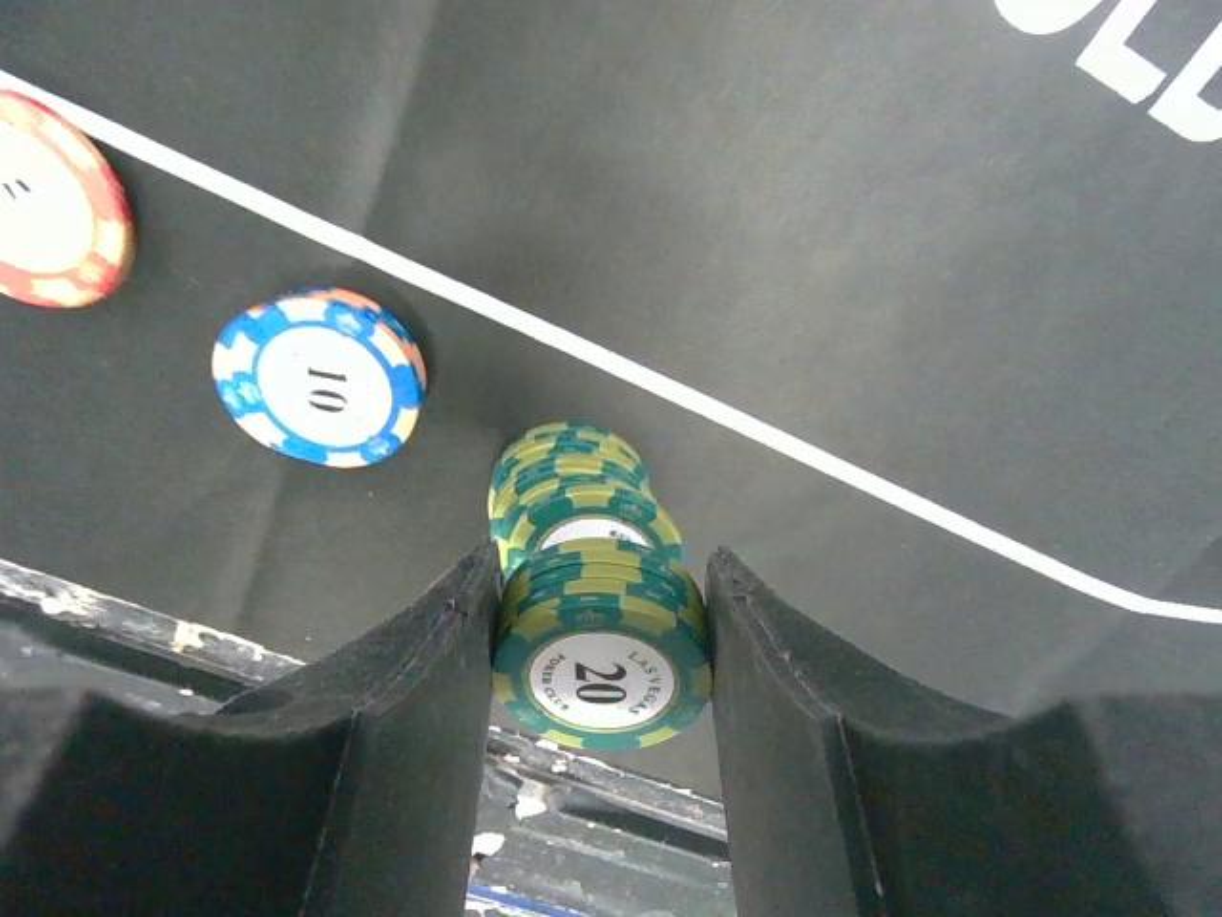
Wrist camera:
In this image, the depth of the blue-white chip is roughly 15.8 cm.
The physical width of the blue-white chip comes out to 4.8 cm.
